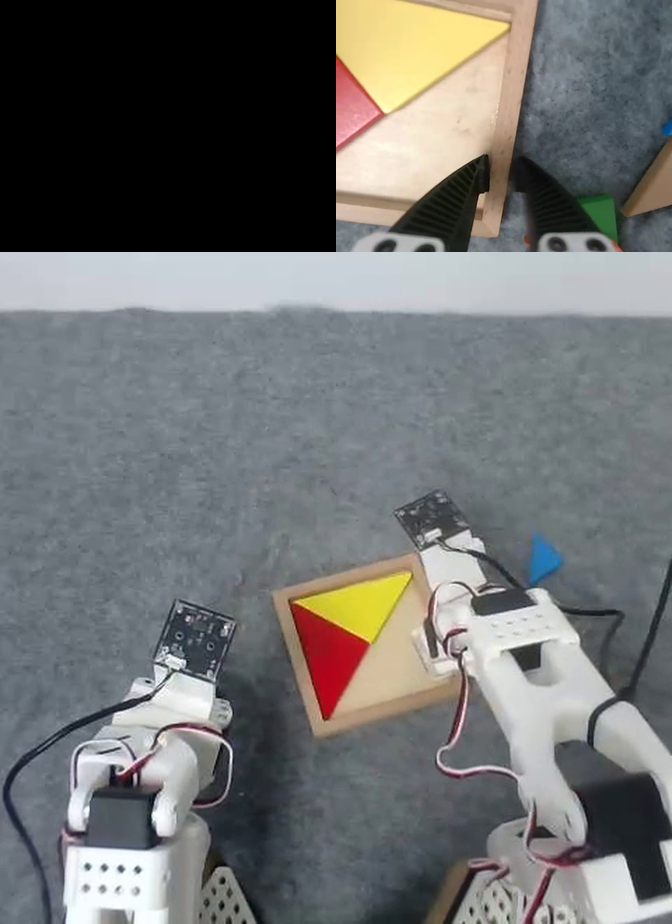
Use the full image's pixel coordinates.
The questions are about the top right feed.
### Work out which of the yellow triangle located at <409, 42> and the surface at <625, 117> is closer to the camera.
the yellow triangle located at <409, 42>

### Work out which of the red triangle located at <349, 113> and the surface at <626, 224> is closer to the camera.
the red triangle located at <349, 113>

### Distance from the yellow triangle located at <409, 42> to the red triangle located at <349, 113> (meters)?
about 0.043 meters

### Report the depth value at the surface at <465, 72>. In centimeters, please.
about 11.4 centimeters

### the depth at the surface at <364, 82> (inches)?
about 4.2 inches

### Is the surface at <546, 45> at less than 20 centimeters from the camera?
yes

